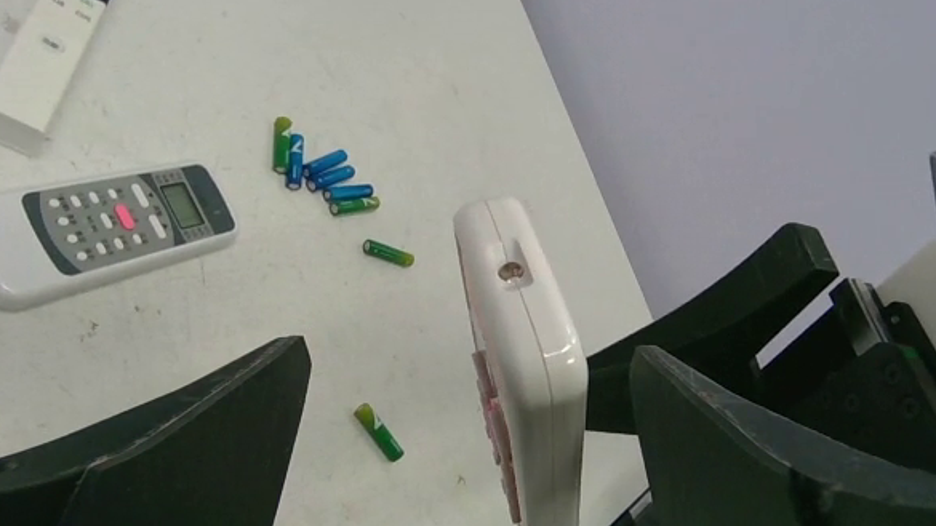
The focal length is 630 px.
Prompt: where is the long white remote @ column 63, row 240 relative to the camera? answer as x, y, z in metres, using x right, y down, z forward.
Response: -0.206, -0.021, 0.302

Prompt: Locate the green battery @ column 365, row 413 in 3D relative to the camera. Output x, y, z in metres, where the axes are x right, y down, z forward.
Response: -0.080, 0.085, 0.412

